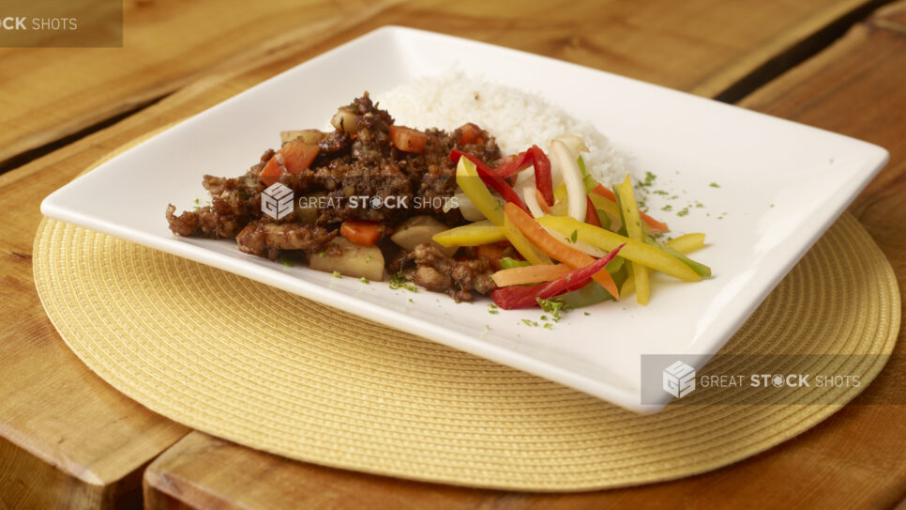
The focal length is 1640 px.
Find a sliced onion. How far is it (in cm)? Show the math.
Position in the image: (569, 177)
Endpoints: (557, 139), (583, 220)
Size in the image = sqrt((583 - 557)^2 + (220 - 139)^2) = 85 px
True size: about 3.8 cm
Distance = focal length * true size / size in the image = 1640 * 3.8 / 85 = 73.3 cm
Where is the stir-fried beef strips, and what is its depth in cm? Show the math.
Position in the image: (353, 195)
Endpoints: (167, 208), (497, 158)
Size in the image = sqrt((497 - 167)^2 + (208 - 158)^2) = 334 px
True size: about 14.8 cm
Distance = focal length * true size / size in the image = 1640 * 14.8 / 334 = 72.7 cm
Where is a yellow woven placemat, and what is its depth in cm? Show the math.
Position in the image: (429, 385)
Endpoints: (70, 347), (857, 391)
Size in the image = sqrt((857 - 70)^2 + (391 - 347)^2) = 788 px
True size: about 31.5 cm
Distance = focal length * true size / size in the image = 1640 * 31.5 / 788 = 65.6 cm
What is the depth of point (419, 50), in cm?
90.3
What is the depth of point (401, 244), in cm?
72.7
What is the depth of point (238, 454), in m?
0.62
